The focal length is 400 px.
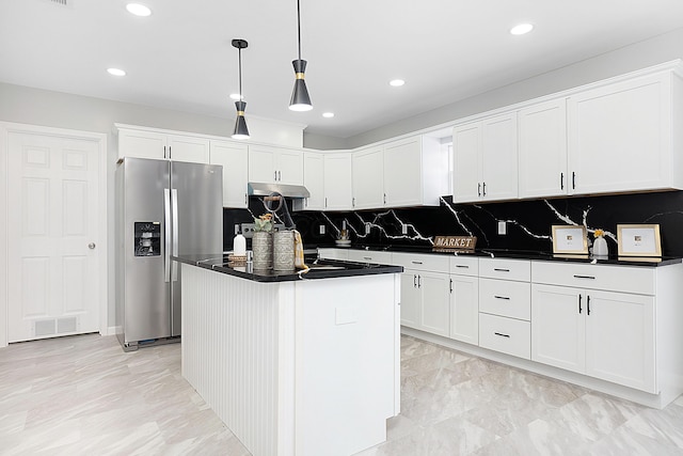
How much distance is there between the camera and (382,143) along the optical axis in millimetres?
5066

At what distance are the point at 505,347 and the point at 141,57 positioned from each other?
3.96m

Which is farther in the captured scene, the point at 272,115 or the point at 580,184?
the point at 272,115

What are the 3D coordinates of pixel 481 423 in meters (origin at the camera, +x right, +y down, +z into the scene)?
(0.84, 1.17, 2.36)

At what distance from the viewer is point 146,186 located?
13.1 ft

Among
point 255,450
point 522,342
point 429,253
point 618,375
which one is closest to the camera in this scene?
point 255,450

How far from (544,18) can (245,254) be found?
2.69 meters

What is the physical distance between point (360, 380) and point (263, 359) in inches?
21.0

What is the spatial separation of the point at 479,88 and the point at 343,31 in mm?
1836

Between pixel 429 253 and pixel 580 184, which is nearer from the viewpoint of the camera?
pixel 580 184

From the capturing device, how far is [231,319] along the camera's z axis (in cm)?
231

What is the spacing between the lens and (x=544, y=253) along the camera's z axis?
353cm

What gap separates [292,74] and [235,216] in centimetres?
209

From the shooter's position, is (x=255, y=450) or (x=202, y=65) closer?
(x=255, y=450)

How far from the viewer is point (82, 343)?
4105 mm

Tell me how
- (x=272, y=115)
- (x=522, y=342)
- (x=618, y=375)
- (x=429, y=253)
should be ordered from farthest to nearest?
(x=272, y=115) > (x=429, y=253) > (x=522, y=342) > (x=618, y=375)

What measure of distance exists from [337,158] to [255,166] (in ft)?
4.04

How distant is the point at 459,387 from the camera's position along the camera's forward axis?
2922 mm

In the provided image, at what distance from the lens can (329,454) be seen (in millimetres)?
1978

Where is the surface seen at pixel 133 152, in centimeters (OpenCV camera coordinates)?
(-221, -81, 422)

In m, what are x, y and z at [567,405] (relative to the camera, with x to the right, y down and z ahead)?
(1.49, 1.17, 2.61)

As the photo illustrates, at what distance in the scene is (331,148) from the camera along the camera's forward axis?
6.24 m

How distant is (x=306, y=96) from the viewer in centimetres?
226
